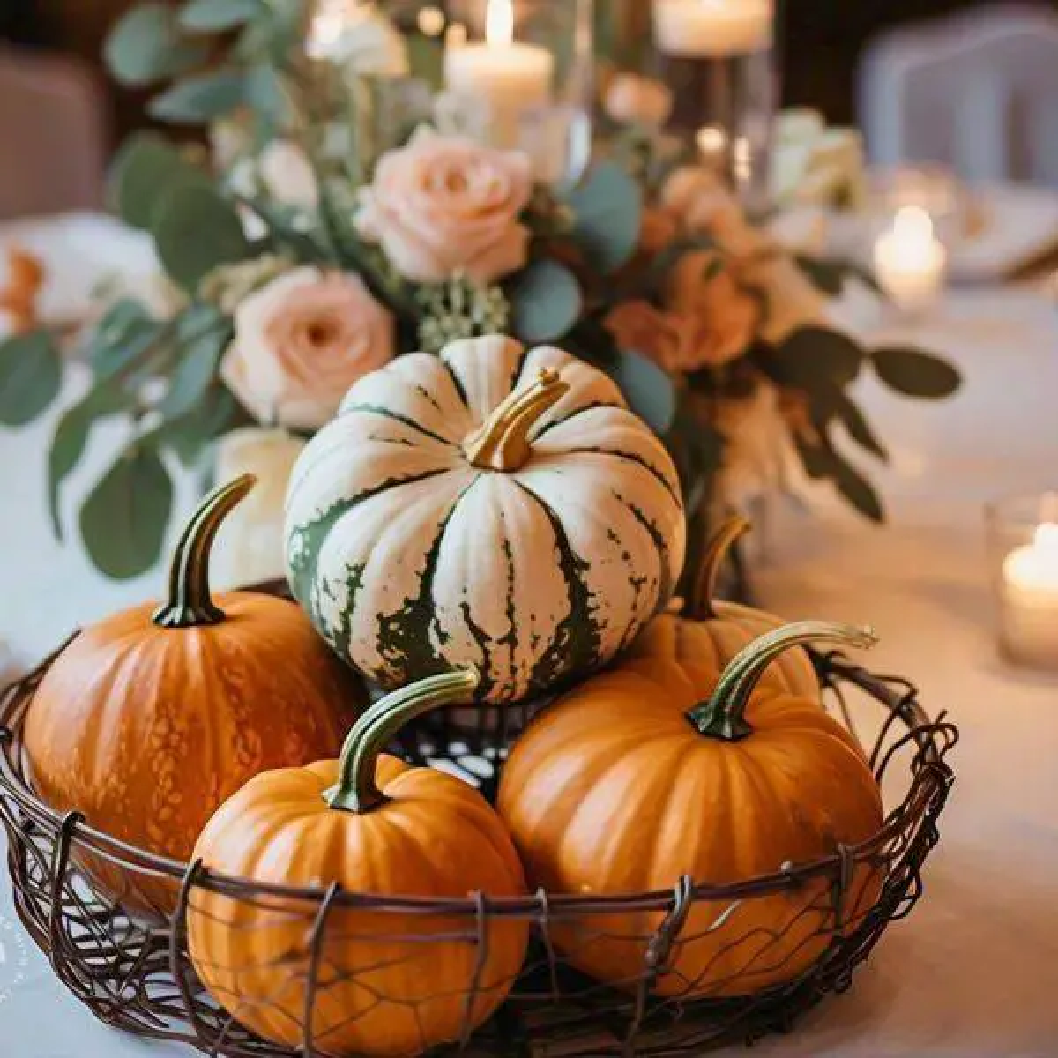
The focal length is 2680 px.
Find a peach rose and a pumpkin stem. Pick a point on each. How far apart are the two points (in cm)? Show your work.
Peach rose: at (448, 208), depth ~ 100.6 cm
Pumpkin stem: at (753, 667), depth ~ 77.6 cm
Offset across the image ~ 18.6 cm
Depth offset = 100.6 - 77.6 = 23.0 cm
Straight-line distance = sqrt(offset across the image**2 + depth offset**2) = sqrt(18.6**2 + 23.0**2) = 29.6 cm
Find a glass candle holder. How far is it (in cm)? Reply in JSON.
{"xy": [910, 261], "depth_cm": 162.8}
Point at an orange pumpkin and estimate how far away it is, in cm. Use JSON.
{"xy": [180, 709], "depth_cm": 81.4}
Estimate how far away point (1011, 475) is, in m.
1.329
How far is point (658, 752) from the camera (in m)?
0.772
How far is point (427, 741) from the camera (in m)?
0.960
